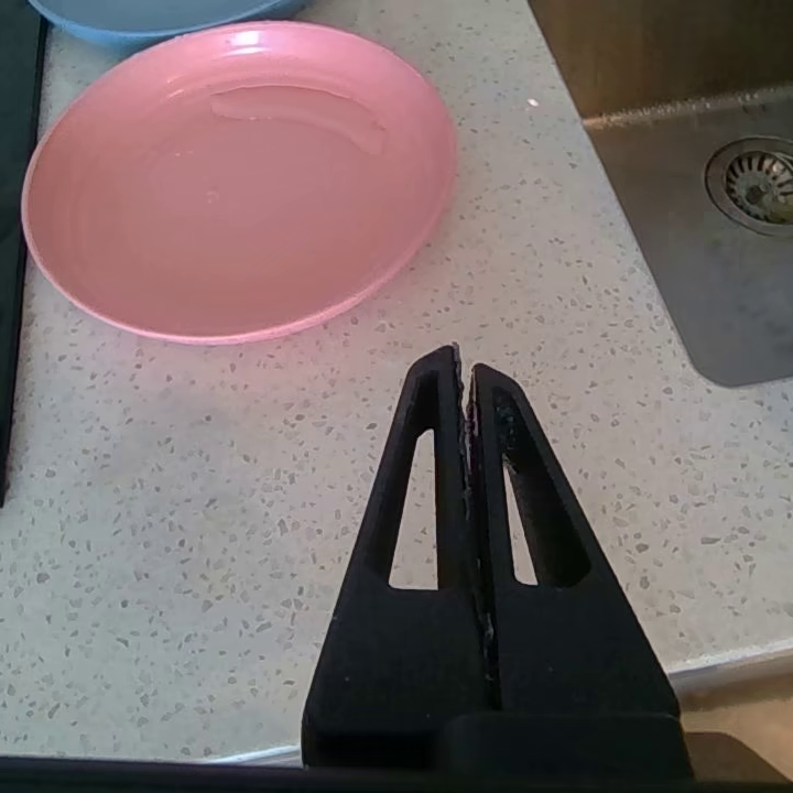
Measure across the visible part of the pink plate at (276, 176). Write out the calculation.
Actual size ≈ 20.2 cm
Opposite edges: (24, 227), (455, 140)
Apparent size = sqrt((455 - 24)^2 + (227 - 140)^2) = 440 px
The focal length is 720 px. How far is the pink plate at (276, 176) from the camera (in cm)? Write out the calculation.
Depth = focal length * actual size / apparent size = 720 * 20.2 / 440 = 33.1 cm
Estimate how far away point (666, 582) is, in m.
0.258
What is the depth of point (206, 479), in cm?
28.8
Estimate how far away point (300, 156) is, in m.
0.366
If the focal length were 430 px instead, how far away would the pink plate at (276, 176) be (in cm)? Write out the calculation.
Depth = focal length * actual size / apparent size = 430 * 20.2 / 440 = 19.7 cm
